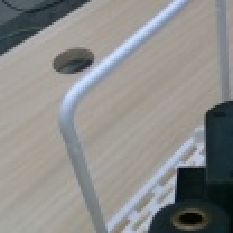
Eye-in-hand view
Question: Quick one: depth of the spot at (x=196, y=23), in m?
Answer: I'd say 0.613 meters.

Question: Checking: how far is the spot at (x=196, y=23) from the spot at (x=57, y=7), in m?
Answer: 1.344 meters

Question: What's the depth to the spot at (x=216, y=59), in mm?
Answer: The camera is 555 millimeters from the spot at (x=216, y=59).

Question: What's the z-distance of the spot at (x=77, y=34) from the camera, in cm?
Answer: Roughly 63.6 centimeters from the viewpoint.

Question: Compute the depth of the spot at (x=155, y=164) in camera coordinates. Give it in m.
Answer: The camera is 0.461 meters from the spot at (x=155, y=164).

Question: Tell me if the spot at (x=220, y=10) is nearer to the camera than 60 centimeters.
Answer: yep

